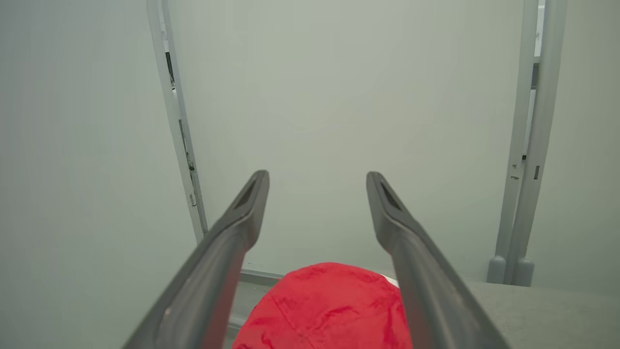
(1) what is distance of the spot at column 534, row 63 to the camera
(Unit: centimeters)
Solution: 51.7 cm.
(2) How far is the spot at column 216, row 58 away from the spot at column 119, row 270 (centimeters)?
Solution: 63.1 cm.
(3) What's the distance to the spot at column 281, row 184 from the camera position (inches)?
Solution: 31.1 in.
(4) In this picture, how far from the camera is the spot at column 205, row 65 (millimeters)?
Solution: 762 mm.
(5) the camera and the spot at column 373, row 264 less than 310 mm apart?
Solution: Nope.
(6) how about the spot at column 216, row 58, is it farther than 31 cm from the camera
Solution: Yep.
